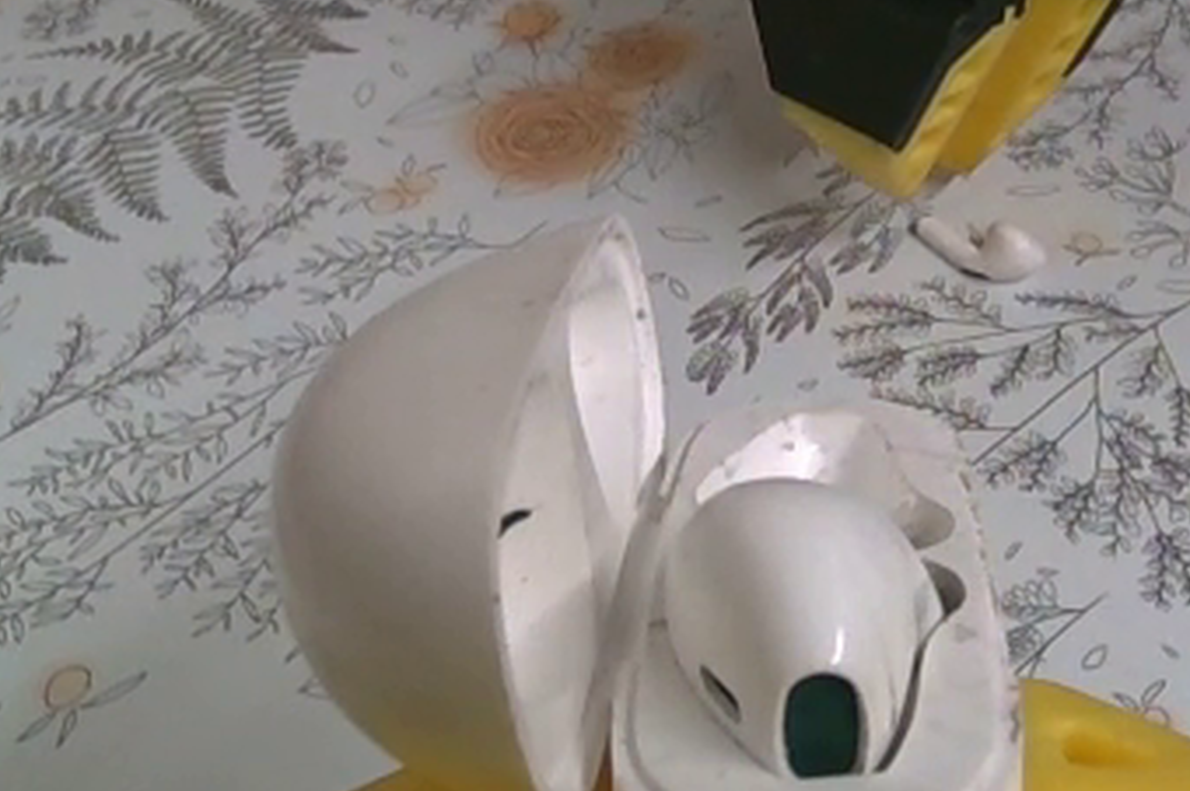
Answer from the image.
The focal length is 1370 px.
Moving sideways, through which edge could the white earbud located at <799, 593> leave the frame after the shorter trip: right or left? right
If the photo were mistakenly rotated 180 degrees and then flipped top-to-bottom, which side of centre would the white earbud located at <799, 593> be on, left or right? left
